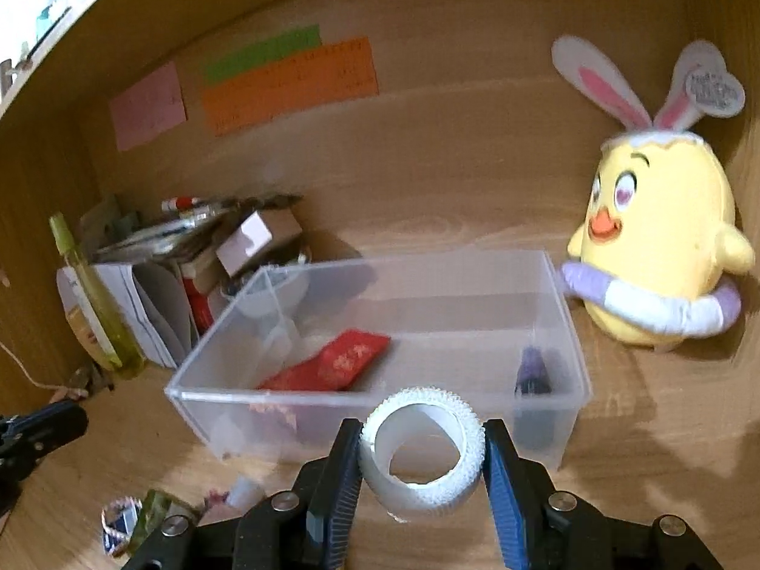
[request] With the yellow bunny-eared plush as the goal, is the required motion of the red packet to the left or to the right in the image?
[reply] right
[request] Left or right: which way does the white hook-and-loop tape roll travel to reach the yellow bunny-eared plush in this shot?
[reply] right
[request] Is the white hook-and-loop tape roll too wide for the robot's fingers, which open to 20 mm? Answer yes or no.
[reply] yes
[request] Is the white hook-and-loop tape roll supposed to come closer to the camera or go farther from the camera to get to the red packet?
[reply] farther
[request] Vertically in the image, from the yellow bunny-eared plush to the white hook-and-loop tape roll: up or down?
[reply] down
[request] The yellow bunny-eared plush doesn't move. Which direction in the frame, up or down, does the red packet have to travel to reach it?
[reply] up
[request] Tell me whether the white hook-and-loop tape roll has to head closer to the camera or farther from the camera to reach the yellow bunny-eared plush.
[reply] farther
